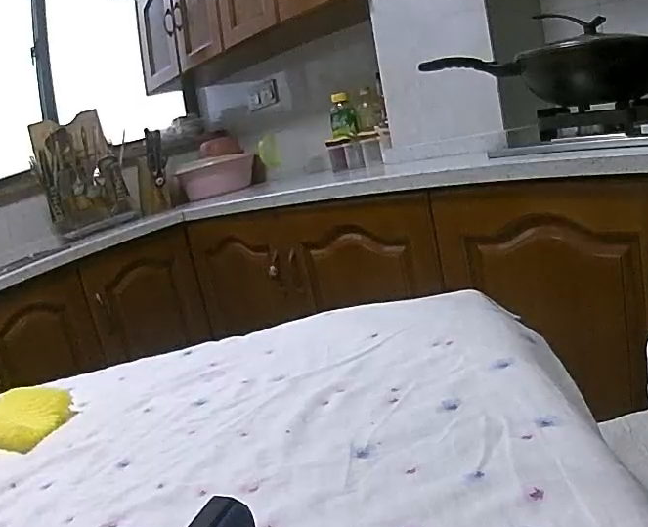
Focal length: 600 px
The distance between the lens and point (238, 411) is 48.5 cm.
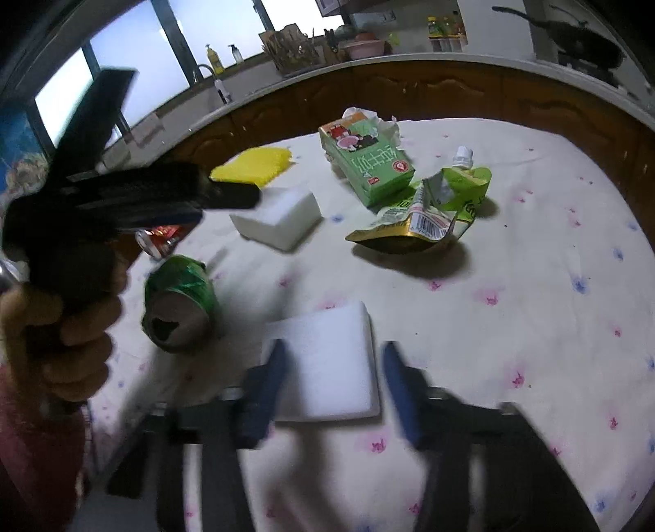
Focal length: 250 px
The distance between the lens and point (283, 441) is 11.3 cm.
